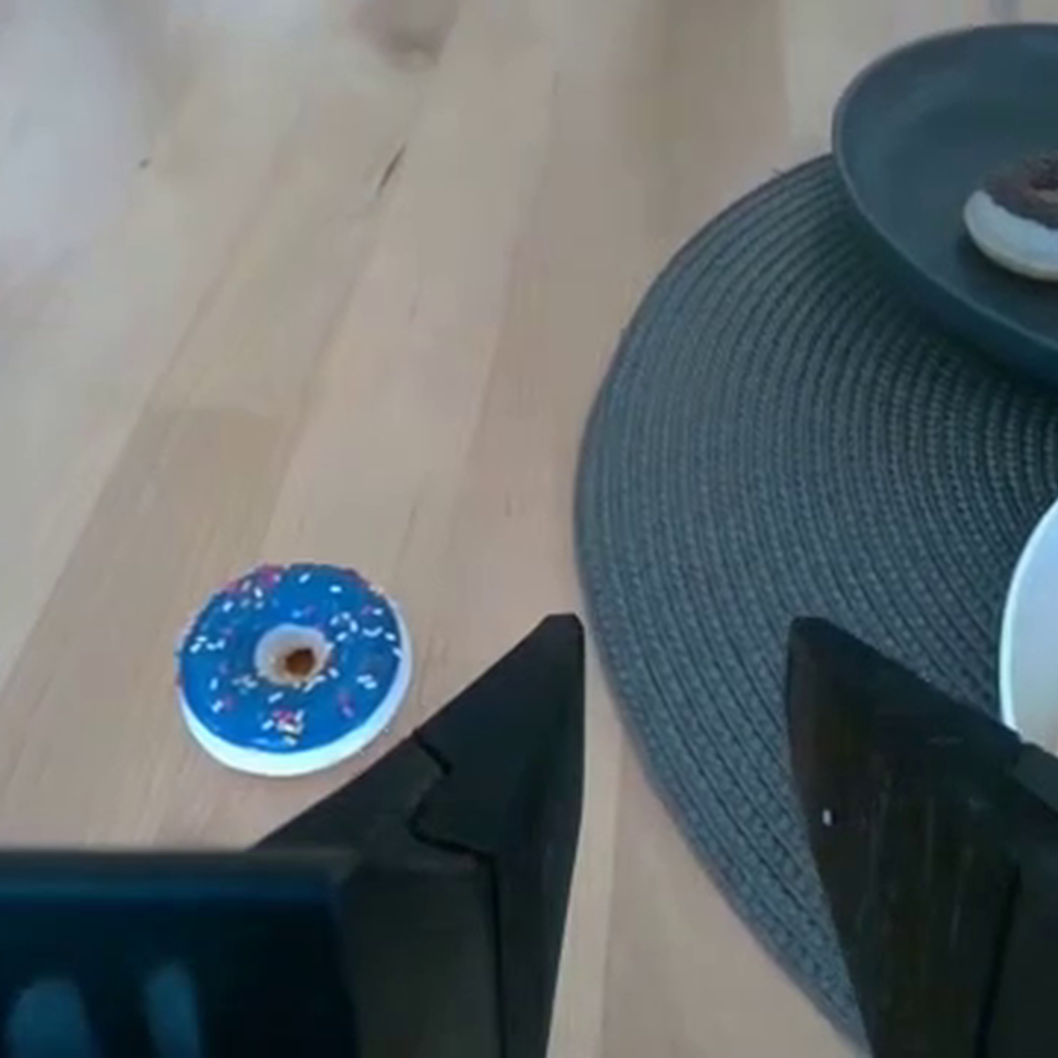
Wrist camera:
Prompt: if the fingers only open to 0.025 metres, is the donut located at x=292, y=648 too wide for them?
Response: Yes

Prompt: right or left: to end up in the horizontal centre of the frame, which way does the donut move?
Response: right

